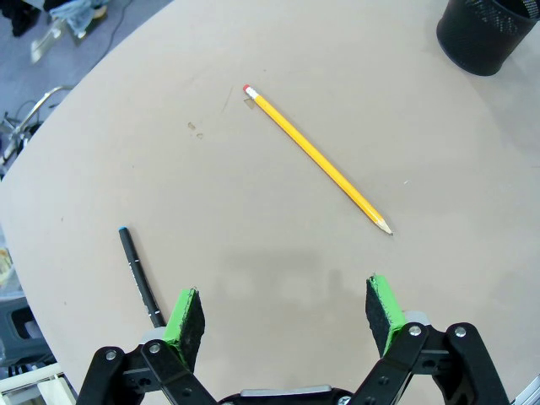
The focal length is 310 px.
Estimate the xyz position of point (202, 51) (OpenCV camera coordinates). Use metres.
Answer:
(-0.070, -0.162, 0.284)

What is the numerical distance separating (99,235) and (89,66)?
1659 millimetres

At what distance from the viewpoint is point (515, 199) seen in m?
0.214

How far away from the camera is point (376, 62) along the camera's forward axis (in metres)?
0.251

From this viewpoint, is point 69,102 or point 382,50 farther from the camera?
point 69,102

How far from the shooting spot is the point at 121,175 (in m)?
0.285

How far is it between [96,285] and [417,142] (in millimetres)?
340

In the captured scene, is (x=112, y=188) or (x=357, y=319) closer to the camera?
(x=357, y=319)

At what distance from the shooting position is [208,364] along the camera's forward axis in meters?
0.249

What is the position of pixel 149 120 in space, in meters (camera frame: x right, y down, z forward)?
(-0.122, -0.088, 0.286)

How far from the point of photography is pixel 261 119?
0.264 metres

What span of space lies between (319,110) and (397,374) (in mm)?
225

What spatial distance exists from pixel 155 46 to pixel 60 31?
6.932 ft

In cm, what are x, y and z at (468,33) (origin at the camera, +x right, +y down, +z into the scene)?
(17.0, -14.8, 19.1)

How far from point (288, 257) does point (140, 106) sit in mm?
215

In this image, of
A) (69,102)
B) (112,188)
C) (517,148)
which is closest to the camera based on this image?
(517,148)

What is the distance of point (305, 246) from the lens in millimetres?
246

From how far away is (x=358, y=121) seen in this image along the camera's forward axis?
0.816 ft

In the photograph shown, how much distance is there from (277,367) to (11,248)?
15.00 inches

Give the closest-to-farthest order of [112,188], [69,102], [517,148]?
[517,148] < [112,188] < [69,102]

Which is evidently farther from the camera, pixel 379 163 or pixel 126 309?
pixel 126 309

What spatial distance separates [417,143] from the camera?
238 mm

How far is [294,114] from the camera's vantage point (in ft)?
0.851
